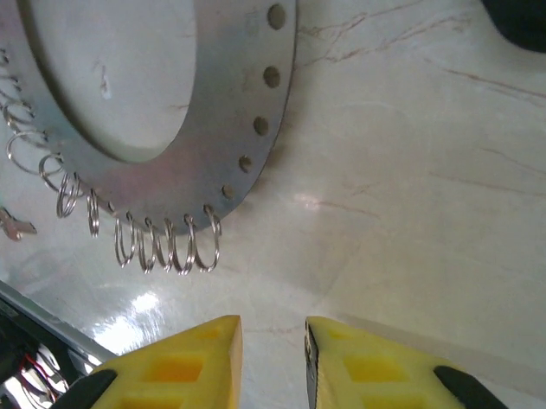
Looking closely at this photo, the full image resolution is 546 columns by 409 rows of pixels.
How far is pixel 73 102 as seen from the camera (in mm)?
131

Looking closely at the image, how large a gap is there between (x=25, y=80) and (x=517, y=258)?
18.2 centimetres

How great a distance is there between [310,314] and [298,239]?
2.6 centimetres

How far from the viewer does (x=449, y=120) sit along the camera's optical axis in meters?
0.065

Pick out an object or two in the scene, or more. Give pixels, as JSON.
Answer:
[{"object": "keyring", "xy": [246, 109]}]

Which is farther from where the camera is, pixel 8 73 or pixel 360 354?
pixel 8 73

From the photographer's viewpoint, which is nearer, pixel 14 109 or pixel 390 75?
pixel 390 75

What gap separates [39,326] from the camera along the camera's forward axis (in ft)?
0.981

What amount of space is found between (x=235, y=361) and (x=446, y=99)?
72 mm

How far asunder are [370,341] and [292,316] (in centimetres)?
4.0

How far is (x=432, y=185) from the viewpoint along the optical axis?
71 millimetres

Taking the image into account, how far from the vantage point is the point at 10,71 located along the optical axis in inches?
5.78

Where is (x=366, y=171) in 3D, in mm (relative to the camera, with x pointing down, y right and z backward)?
(-7, 21, -78)

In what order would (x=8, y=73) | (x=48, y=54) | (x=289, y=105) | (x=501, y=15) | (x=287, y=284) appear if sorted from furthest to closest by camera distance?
(x=8, y=73) → (x=48, y=54) → (x=287, y=284) → (x=289, y=105) → (x=501, y=15)

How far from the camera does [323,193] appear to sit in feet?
0.284

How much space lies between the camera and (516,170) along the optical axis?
0.062 m

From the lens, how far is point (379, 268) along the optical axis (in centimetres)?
8.6

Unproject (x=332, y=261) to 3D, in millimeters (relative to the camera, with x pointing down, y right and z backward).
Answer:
(16, 16, -93)
